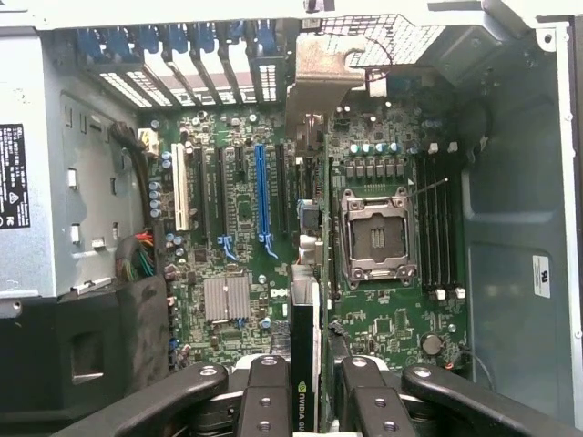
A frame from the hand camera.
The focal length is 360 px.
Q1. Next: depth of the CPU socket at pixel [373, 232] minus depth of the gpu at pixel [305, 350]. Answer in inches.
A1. 9.5 inches

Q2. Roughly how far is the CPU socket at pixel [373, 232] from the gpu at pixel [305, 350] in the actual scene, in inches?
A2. 10.1 inches

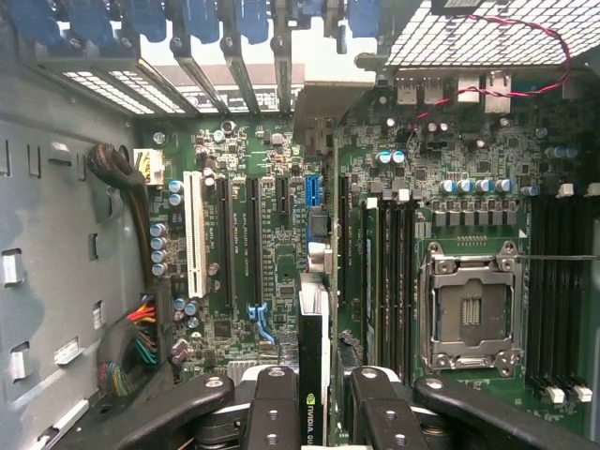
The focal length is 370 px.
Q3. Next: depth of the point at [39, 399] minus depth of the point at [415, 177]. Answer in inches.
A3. -4.2 inches

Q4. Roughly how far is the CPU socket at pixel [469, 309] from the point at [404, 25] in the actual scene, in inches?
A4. 7.9 inches

